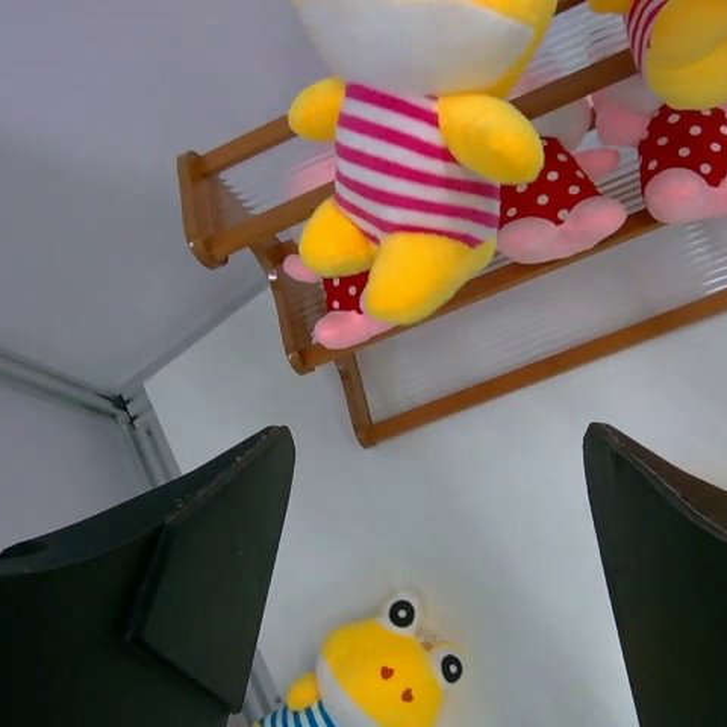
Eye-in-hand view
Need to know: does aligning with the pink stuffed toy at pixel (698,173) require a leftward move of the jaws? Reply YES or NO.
NO.
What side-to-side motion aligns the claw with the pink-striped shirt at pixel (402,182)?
Around 1.4cm left.
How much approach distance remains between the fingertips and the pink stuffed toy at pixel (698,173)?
30.8cm in the pointing direction.
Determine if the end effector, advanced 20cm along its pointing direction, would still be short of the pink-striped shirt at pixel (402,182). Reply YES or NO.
NO.
